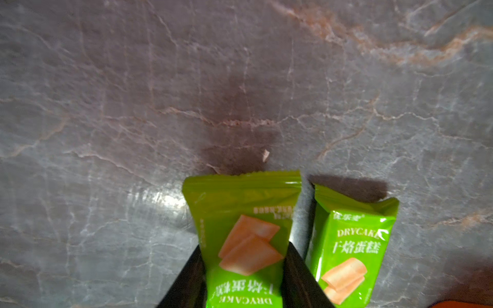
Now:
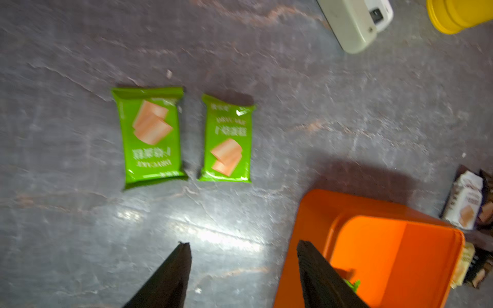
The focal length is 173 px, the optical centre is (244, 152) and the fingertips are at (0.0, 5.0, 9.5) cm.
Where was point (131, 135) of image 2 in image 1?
[216, 267]
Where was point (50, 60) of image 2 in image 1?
[101, 145]
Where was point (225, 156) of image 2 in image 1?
[340, 281]
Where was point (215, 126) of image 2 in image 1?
[334, 242]
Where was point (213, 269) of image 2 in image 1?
out of view
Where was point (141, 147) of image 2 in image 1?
[228, 280]
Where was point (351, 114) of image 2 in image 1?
out of view
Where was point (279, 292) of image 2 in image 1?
out of view
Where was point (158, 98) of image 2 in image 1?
[264, 209]
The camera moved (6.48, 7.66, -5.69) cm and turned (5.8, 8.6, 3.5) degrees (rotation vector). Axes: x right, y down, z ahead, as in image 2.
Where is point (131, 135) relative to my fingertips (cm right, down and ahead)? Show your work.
In image 1: (216, 267)
Lens distortion: small
With the camera's turn undone = (216, 267) rotated by (-5.8, -8.6, -3.5) degrees = (194, 302)
Shift in y = 302 - 135 = 167 px
Pixels from centre = 302 - 152 = 150 px
Depth = (focal length * move down - pixels from centre * move ahead) / shift = (173 * 7.66 - 150 * (-5.69)) / 167 = (1325.18 - (-853.5)) / 167 = 2178.68 / 167 = 13.0 cm
Right of the camera = (x - centre x) * depth / focal length = (131 - 244) * 13.0 / 173 = -8.5 cm
Down from the camera = (y - centre y) * depth / focal length = (135 - 152) * 13.0 / 173 = -1.3 cm
Offset = (right, down, depth) - fingertips = (-8.5, -1.3, 13.0) - (0.0, 5.0, 9.5) = (-8.5, -6.3, 3.5) cm
Would the fingertips close on that exact spot? no
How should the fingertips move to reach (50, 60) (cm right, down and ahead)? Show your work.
In image 1: (101, 145)
Lens distortion: small
With the camera's turn undone = (101, 145) rotated by (-5.8, -8.6, -3.5) degrees = (50, 174)
Shift in y = 174 - 60 = 114 px
Pixels from centre = 174 - 152 = 22 px
Depth = (focal length * move down - pixels from centre * move ahead) / shift = (173 * 7.66 - 22 * (-5.69)) / 114 = (1325.18 - (-125.18)) / 114 = 1450.36 / 114 = 12.7 cm
Right of the camera ~ -14.3 cm
Down from the camera ~ -6.3 cm
Offset = (right, down, depth) - fingertips = (-14.3, -6.3, 12.7) - (0.0, 5.0, 9.5) = (-14.3, -11.3, 3.2) cm
Would the fingertips close on that exact spot? no
